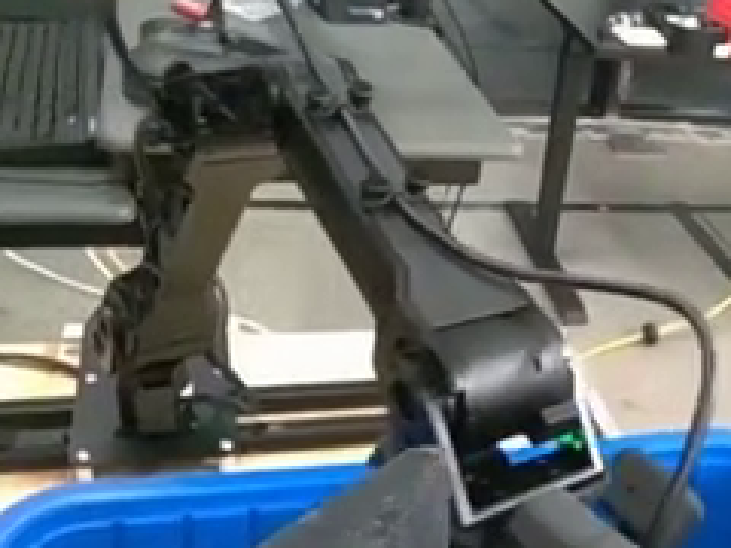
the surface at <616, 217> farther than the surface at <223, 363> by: 2.54 metres.
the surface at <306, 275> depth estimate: 3.02 metres.
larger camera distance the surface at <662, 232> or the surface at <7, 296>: The surface at <662, 232>.
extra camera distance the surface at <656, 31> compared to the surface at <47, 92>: 1.17 metres.
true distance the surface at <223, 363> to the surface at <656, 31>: 1.92 metres.
